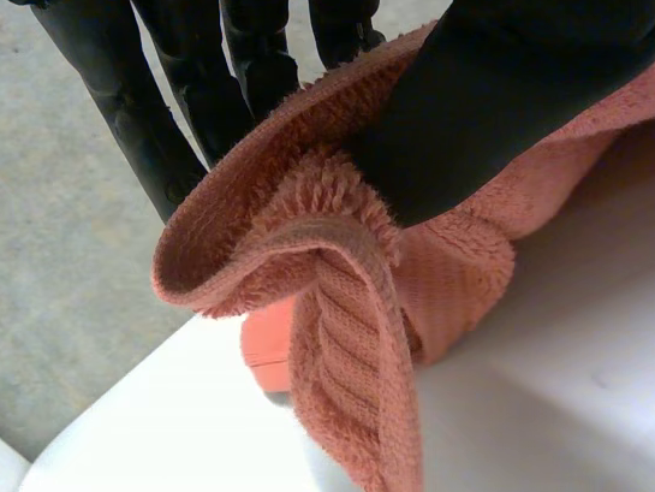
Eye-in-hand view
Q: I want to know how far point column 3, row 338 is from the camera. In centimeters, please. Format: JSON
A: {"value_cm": 56.7}
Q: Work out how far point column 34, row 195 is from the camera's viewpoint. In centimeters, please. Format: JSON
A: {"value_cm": 55.7}
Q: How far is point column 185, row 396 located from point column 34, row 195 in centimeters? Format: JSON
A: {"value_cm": 31.7}
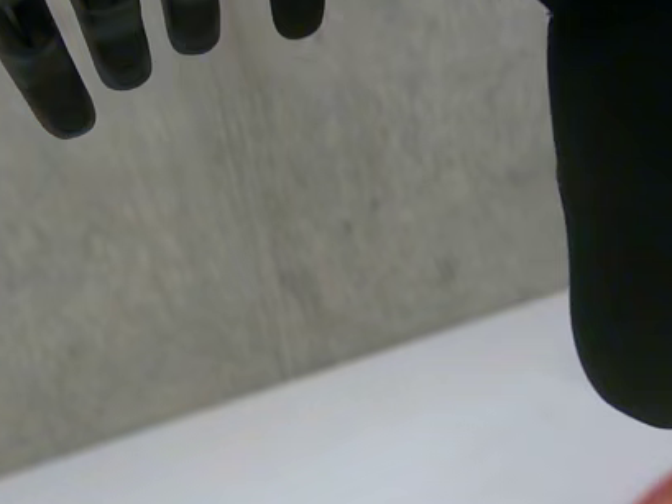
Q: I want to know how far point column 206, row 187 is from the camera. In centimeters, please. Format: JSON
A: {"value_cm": 65.3}
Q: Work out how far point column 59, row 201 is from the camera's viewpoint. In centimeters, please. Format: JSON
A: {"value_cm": 60.3}
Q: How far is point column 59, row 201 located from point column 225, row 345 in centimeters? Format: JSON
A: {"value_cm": 21.9}
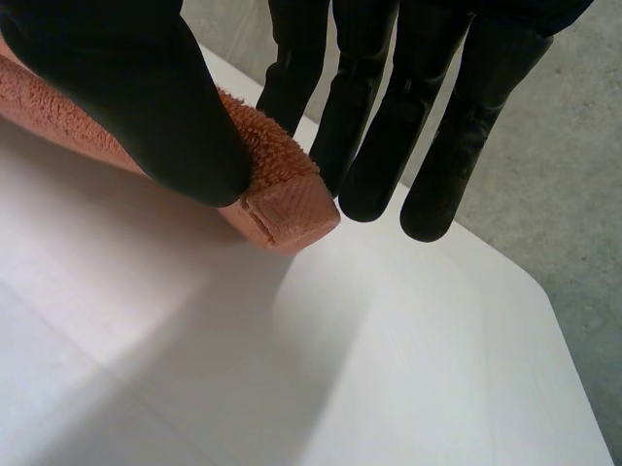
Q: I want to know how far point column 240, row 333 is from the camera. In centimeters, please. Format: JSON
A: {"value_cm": 21.8}
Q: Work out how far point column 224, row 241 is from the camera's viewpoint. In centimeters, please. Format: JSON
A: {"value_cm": 27.5}
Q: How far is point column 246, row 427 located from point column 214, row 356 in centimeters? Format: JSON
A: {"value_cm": 3.9}
